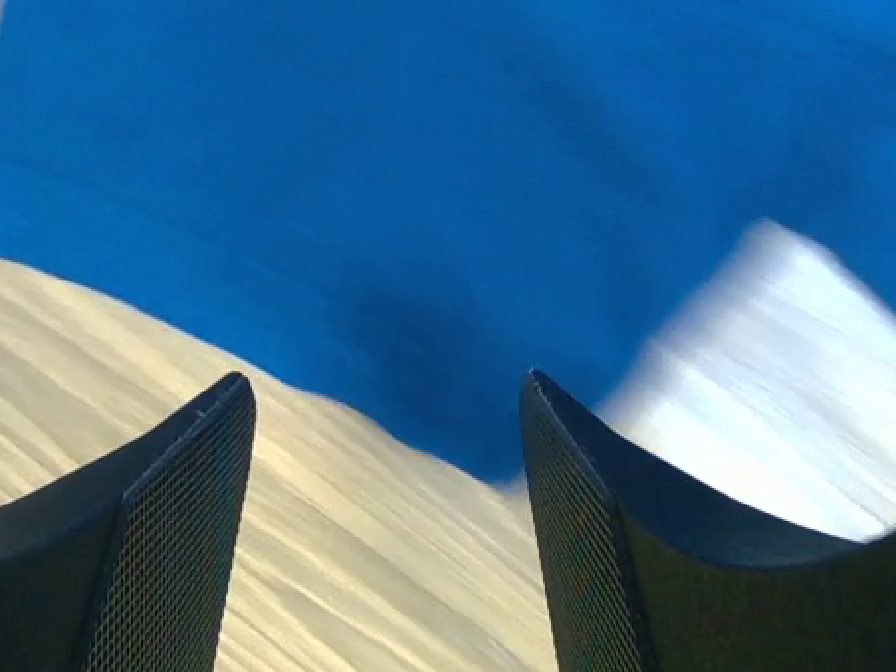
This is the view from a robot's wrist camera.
Query: how far do the fingers have to go forward to get to the blue t-shirt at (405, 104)
In cm, please.
Result: 5.7 centimeters.
Query: Which way is the blue t-shirt from the fingertips, left or right, and how far (cm)?
Result: 0.5 centimeters right.
